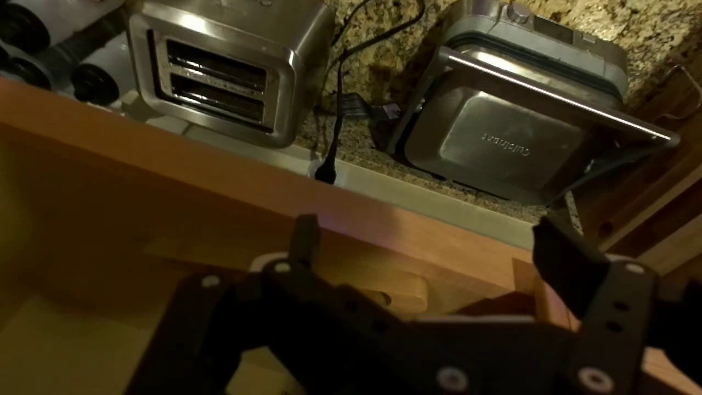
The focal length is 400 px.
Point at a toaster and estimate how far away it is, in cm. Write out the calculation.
Position in the image: (515, 128)
Opposite edges: (509, 198), (581, 31)
Span in the image = √((581 − 509)² + (198 − 31)²) = 182 px
Real span ≈ 27.7 cm
Distance from the camera = focal length × real span / span in the image = 400 × 27.7 / 182 = 60.9 cm
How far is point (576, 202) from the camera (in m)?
0.780
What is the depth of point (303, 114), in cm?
65.8
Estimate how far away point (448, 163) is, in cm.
66.9
